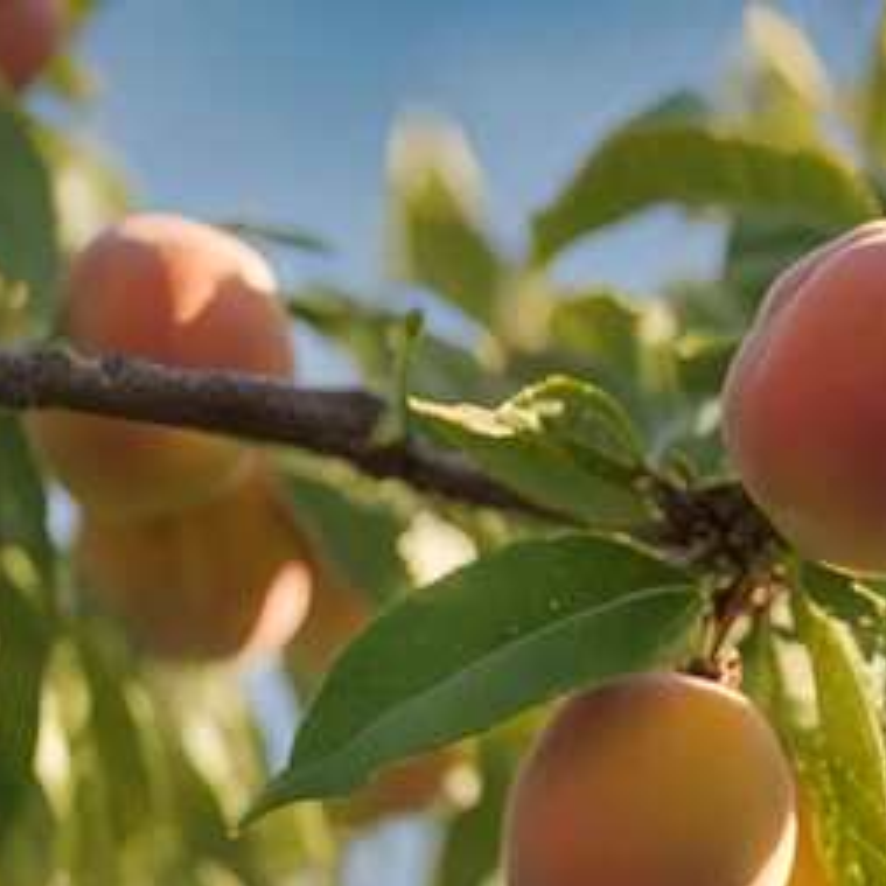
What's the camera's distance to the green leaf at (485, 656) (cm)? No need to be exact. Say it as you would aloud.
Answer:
Eighty-three centimetres.
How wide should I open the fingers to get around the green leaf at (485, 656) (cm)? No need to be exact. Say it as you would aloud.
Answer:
Three centimetres.
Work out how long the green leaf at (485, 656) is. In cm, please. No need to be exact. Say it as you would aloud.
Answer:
Ten centimetres.
